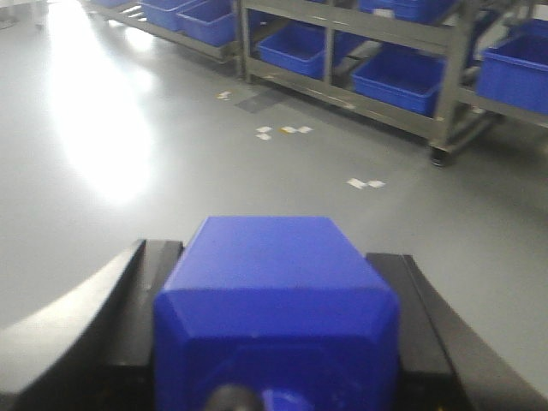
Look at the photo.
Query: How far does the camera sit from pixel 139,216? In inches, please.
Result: About 66.8 in.
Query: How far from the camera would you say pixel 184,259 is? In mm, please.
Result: About 91 mm.
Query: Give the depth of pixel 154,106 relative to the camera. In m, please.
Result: About 2.501 m.
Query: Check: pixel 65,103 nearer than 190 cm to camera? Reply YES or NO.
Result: NO.
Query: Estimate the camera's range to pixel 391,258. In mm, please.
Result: About 110 mm.
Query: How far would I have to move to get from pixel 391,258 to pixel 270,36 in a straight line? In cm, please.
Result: About 259.3 cm.
